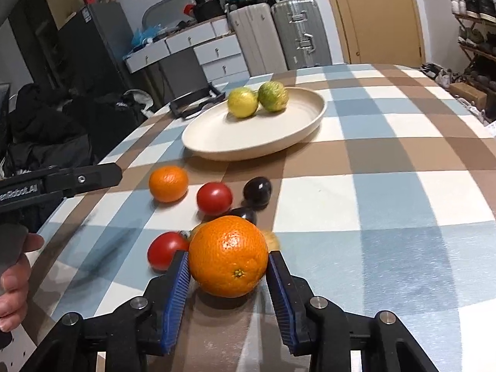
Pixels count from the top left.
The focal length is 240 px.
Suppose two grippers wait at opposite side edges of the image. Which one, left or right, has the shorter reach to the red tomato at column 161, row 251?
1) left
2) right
1) left
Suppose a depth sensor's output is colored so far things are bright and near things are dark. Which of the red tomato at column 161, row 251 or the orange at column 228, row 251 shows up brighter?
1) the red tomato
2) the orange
1) the red tomato
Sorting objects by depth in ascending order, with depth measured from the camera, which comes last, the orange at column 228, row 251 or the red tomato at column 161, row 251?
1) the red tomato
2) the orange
1) the red tomato
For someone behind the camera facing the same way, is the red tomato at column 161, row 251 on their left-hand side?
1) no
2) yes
2) yes
